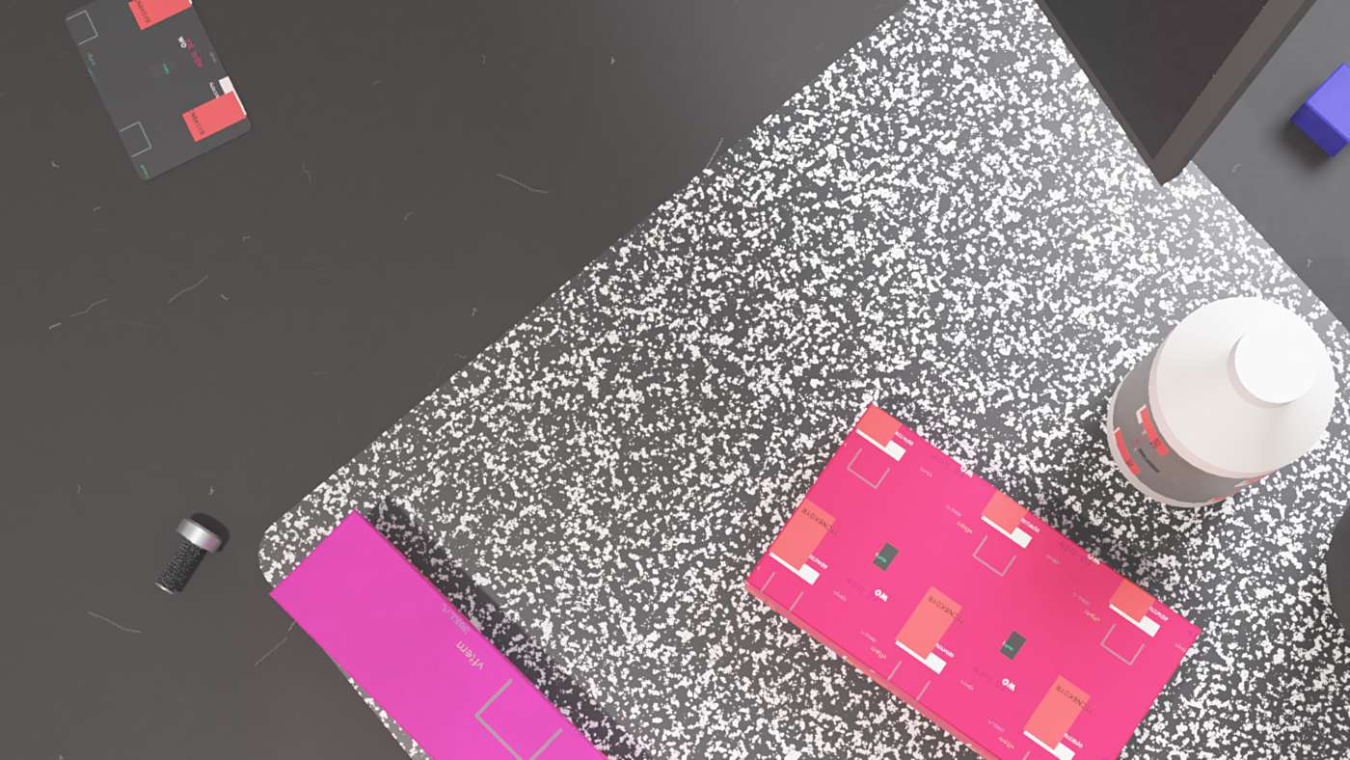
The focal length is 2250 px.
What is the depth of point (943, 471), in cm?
92.4
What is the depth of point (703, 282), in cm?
97.6
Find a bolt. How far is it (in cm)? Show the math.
Pixel: (188, 553)
Edges: (165, 589), (204, 528)
Apparent span = √((204 - 165)² + (589 - 528)²) = 72 px
Real span ≈ 3.1 cm
Distance from the camera = focal length · real span / apparent span = 2250 · 3.1 / 72 = 96.9 cm
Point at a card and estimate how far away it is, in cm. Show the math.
Pixel: (158, 80)
Edges: (103, 99), (212, 46)
Apparent span = √((212 - 103)² + (99 - 46)²) = 121 px
Real span ≈ 5.3 cm
Distance from the camera = focal length · real span / apparent span = 2250 · 5.3 / 121 = 98.6 cm
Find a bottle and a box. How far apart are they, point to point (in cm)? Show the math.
Bottle: pixel (1221, 403), depth ≈ 83.4 cm
Box: pixel (968, 603), depth ≈ 91.4 cm
Difference across the image ≈ 11.7 cm
Depth difference = 91.4 - 83.4 = 8.0 cm
Straight-line distance = √(difference across the image² + depth difference²) = √(11.7² + 8.0²) = 14.2 cm
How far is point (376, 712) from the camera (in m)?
0.94
